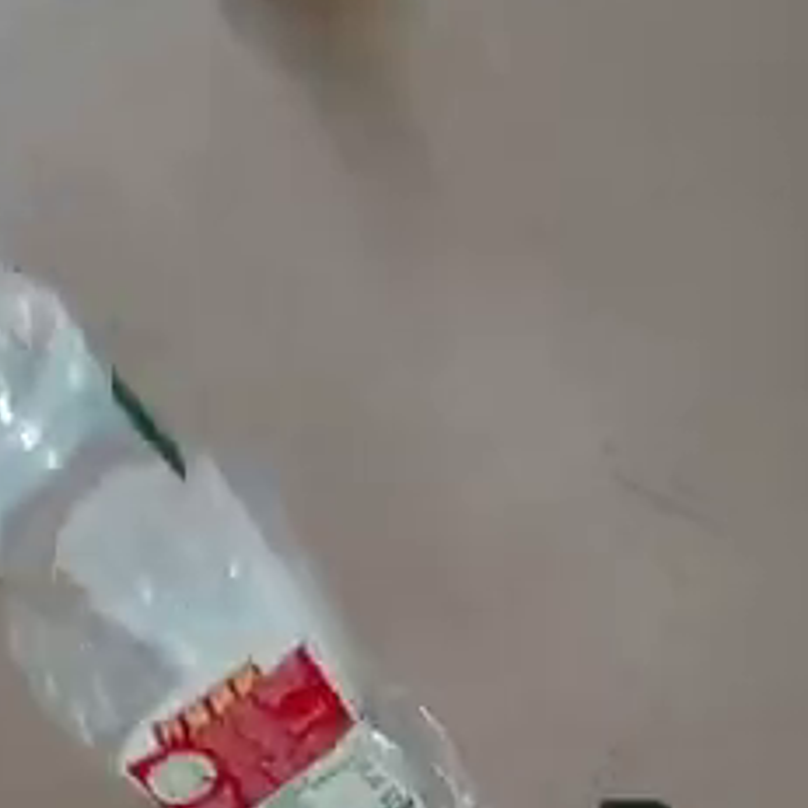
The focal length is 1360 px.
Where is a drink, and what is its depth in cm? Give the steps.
Location: (176, 634)
Edges: (51, 715), (263, 522)
Span in pixels = sqrt((263 - 51)^2 + (715 - 522)^2) = 287 px
Physical span: about 5.8 cm
Distance from the camera = focal length * physical span / span in pixels = 1360 * 5.8 / 287 = 27.5 cm
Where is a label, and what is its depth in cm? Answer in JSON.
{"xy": [267, 767], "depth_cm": 26.7}
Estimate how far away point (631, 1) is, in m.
0.558
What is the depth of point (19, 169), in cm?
67.2
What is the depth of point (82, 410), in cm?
27.3
